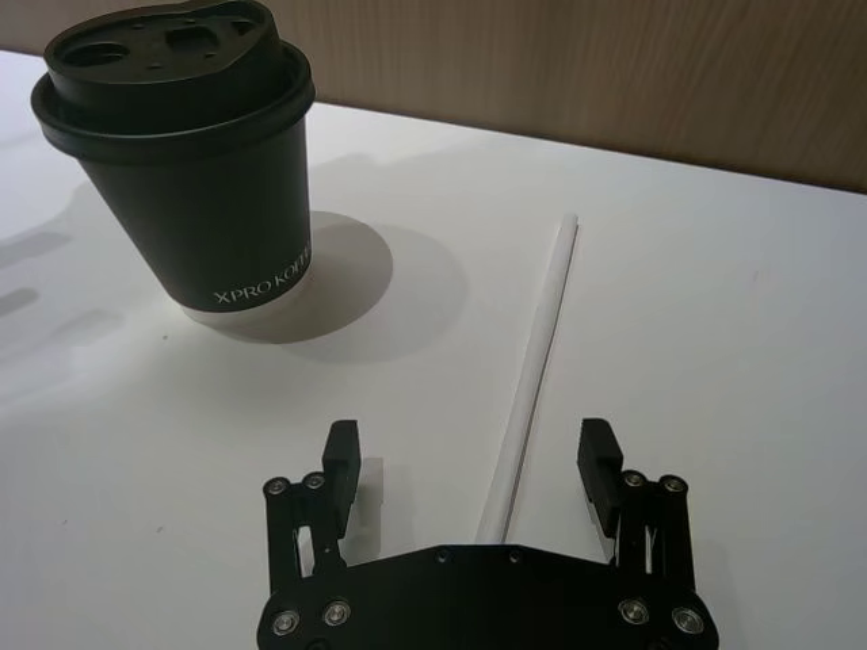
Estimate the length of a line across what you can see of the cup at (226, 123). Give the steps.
True size ≈ 8.6 cm
Endpoints: (114, 212), (307, 61)
Apparent size = √((307 - 114)² + (212 - 61)²) = 245 px
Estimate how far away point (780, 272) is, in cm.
27.5
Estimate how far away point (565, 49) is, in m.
0.318
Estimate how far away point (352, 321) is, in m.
0.242
